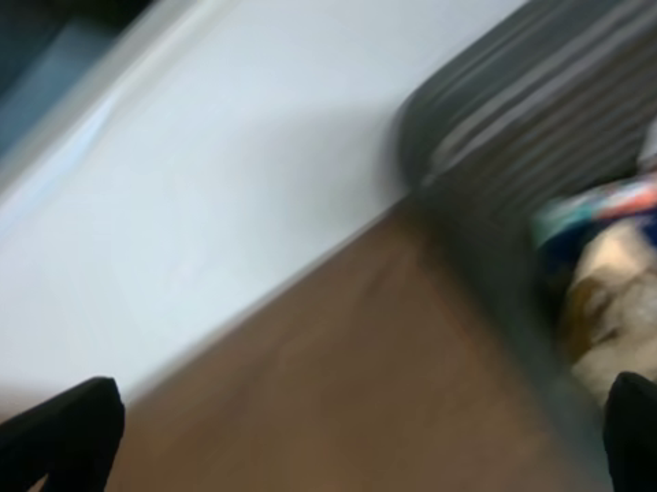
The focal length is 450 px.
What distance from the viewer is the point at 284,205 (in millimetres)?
552

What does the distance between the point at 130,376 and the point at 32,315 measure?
210 millimetres

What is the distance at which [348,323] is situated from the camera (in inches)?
24.04

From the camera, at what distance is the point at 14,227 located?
45.5 cm

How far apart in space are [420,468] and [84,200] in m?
0.46

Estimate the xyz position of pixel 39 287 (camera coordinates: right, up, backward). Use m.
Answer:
(-0.339, -0.049, -0.518)

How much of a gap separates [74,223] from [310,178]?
26.3cm

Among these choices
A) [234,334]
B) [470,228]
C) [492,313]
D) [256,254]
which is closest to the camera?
[492,313]

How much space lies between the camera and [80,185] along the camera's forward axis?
44.7 centimetres

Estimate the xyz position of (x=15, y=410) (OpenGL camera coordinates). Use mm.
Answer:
(-473, -250, -669)

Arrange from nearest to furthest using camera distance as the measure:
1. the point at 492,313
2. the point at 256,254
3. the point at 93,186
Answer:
1. the point at 93,186
2. the point at 492,313
3. the point at 256,254

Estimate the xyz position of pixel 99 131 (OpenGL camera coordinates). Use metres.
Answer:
(-0.223, 0.111, -0.432)

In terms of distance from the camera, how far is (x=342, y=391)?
57.6 cm

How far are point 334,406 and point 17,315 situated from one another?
0.41 meters

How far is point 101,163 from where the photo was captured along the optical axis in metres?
0.44

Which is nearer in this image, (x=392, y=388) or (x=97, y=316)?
(x=392, y=388)

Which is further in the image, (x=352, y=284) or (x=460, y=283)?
(x=352, y=284)

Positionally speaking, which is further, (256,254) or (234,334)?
(234,334)

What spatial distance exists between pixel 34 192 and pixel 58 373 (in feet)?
1.04

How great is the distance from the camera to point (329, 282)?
0.65 meters

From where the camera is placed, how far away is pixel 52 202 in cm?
45.1

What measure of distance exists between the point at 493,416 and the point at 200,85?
0.45 m

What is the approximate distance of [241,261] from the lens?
600mm
